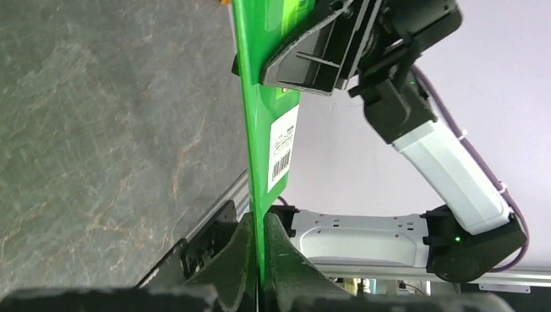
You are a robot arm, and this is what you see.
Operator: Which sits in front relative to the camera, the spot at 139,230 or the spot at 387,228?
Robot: The spot at 139,230.
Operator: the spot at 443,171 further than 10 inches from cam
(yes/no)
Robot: yes
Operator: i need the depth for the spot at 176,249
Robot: Somewhere near 20.3 inches.
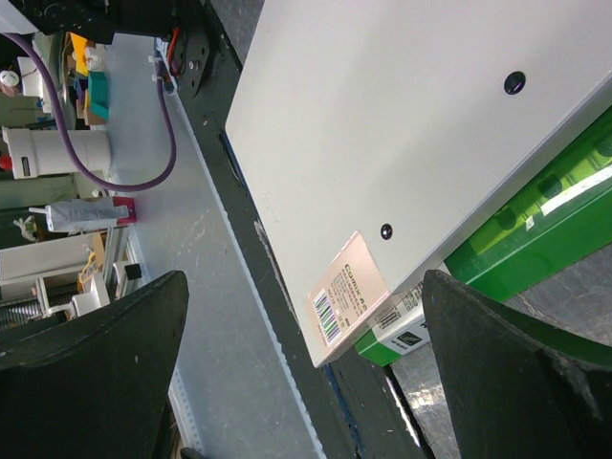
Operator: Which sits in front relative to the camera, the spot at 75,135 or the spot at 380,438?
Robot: The spot at 380,438.
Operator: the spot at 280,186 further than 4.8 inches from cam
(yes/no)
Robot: yes
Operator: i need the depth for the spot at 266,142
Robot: Somewhere near 12.3 inches.
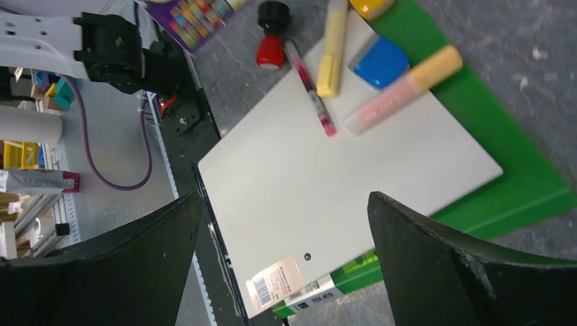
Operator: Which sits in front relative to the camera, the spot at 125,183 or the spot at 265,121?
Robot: The spot at 265,121.
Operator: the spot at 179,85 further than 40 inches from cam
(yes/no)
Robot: no
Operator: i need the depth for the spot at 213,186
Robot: Somewhere near 16.9 inches.
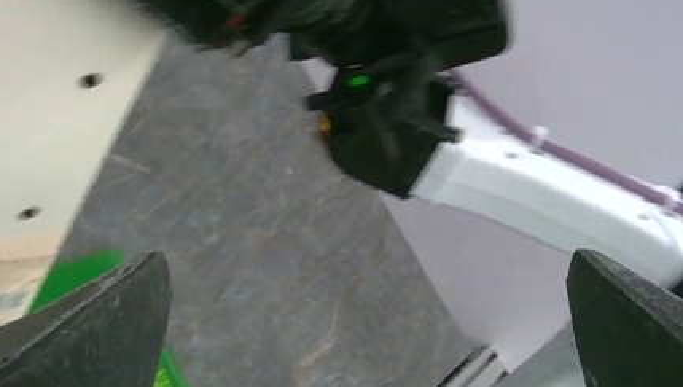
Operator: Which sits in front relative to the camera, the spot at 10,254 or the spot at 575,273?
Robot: The spot at 575,273.
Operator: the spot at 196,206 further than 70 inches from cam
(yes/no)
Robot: no
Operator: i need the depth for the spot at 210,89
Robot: Somewhere near 33.5 inches.
